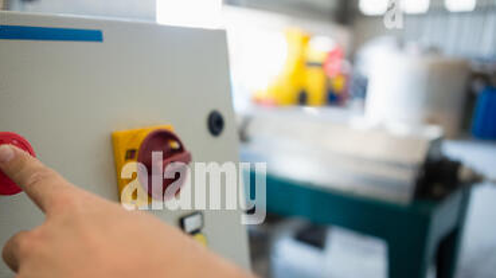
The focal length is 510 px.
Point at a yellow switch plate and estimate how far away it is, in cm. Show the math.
Location: (131, 155)
Opposite edges: (127, 203), (135, 129)
Apparent size = √((135 − 127)² + (203 − 129)²) = 74 px
Physical size ≈ 6.3 cm
Depth = focal length × physical size / apparent size = 510 × 6.3 / 74 = 43.4 cm
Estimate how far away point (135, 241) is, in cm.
25.6
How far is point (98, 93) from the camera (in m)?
0.418
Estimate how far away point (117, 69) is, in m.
0.428
